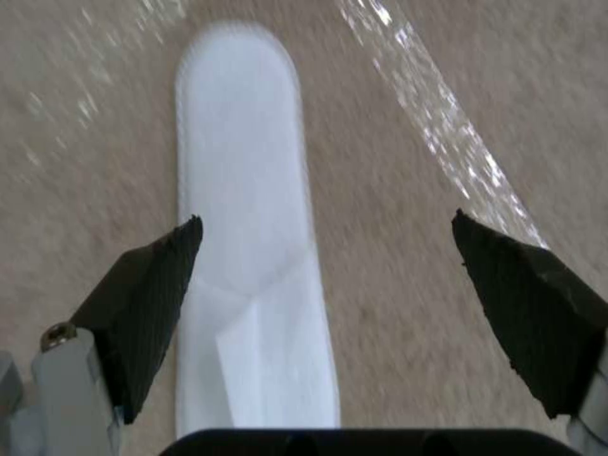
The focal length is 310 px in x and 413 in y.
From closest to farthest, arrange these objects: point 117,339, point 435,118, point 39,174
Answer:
1. point 117,339
2. point 39,174
3. point 435,118

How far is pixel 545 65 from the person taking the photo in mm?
265

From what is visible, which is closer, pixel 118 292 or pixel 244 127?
pixel 118 292

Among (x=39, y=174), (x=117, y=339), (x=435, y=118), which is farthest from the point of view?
(x=435, y=118)

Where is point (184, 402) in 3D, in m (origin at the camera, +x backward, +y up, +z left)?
(-0.200, -0.085, 0.079)

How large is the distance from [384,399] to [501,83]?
0.215 metres

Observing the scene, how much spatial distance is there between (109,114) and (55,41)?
0.044 metres

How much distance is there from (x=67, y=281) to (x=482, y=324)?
30.0 cm

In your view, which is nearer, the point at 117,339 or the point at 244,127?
the point at 117,339

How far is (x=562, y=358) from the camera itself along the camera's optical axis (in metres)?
0.077

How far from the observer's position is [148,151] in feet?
0.652

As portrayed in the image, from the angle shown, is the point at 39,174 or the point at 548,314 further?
the point at 39,174

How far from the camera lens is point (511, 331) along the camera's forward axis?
0.094 metres

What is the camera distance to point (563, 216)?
0.268 metres

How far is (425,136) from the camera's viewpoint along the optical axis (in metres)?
0.241

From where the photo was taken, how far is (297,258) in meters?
0.213

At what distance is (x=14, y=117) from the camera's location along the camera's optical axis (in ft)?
0.603

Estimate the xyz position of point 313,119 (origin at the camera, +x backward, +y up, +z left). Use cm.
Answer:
(-22.2, 5.9, -0.5)

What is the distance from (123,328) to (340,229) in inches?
6.60

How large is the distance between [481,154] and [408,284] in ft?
0.333

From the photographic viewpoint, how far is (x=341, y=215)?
0.226m

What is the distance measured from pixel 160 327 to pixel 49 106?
0.169m

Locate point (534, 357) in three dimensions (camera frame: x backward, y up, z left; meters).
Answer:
(-0.085, -0.027, -0.064)
